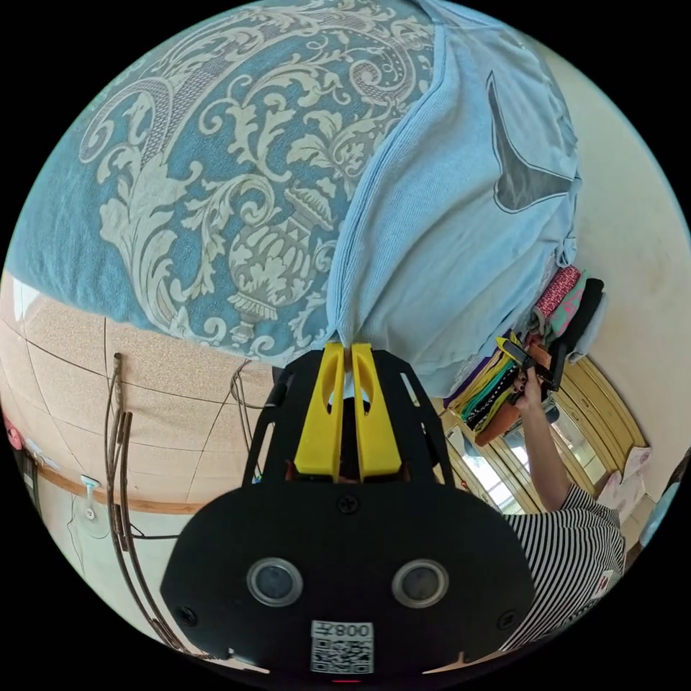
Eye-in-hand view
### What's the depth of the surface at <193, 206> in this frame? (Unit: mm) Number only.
74

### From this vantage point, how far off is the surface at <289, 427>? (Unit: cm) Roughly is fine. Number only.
7

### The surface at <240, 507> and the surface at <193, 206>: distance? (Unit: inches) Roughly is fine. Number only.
6

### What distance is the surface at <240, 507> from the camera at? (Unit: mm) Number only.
43

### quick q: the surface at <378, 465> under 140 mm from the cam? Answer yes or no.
Yes.

